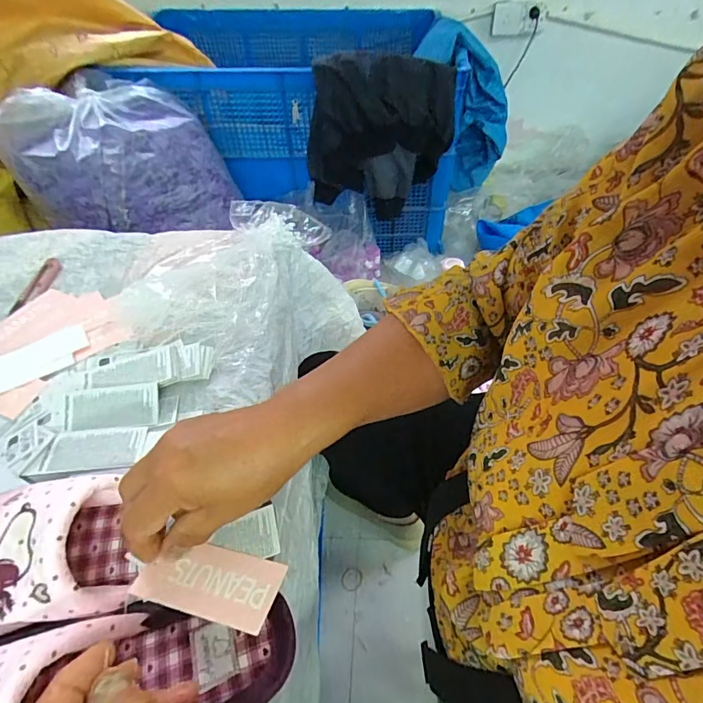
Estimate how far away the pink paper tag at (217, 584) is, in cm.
29.6
